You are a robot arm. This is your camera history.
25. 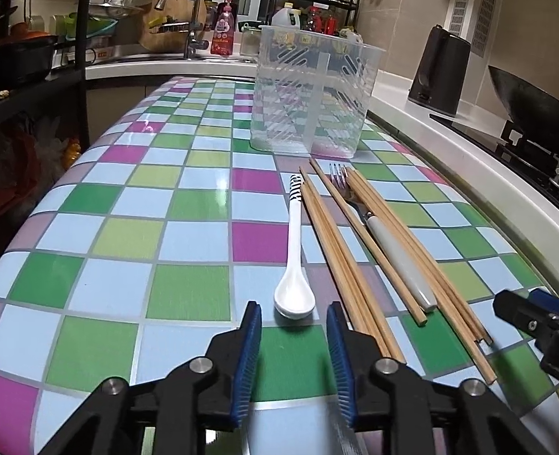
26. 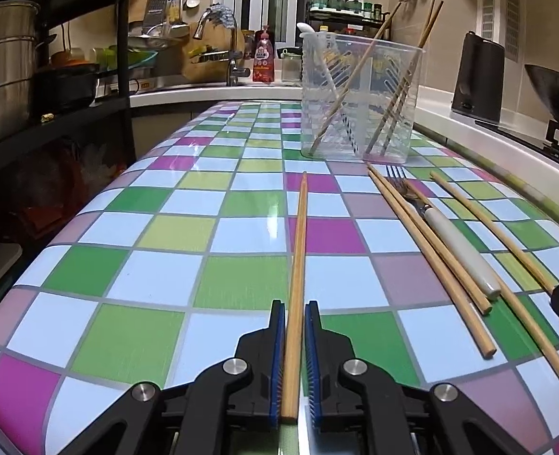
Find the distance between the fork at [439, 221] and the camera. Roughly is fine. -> about 20 cm
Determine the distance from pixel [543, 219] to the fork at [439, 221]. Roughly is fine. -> about 17 cm
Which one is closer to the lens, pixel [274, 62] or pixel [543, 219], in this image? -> pixel [543, 219]
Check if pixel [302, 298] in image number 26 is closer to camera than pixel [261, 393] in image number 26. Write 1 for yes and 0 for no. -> 0
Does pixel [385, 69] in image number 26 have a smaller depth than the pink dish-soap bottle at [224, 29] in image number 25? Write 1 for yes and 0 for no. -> 1
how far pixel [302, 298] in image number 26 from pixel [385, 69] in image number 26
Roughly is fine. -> about 30 cm
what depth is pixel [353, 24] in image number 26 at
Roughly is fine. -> about 112 cm
